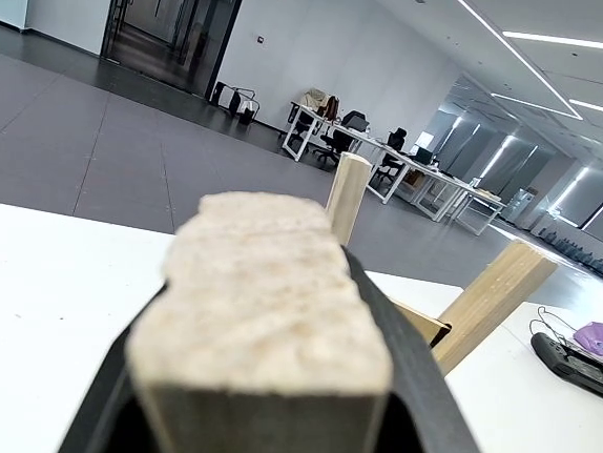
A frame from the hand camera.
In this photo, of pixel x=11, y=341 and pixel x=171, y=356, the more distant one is pixel x=11, y=341.
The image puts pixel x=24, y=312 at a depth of 11 inches.
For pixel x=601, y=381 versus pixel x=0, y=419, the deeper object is pixel x=601, y=381.
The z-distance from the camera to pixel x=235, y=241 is 3 inches.
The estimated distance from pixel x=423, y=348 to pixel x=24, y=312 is 13 inches.
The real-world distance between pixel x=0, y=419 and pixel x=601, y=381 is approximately 38 inches.
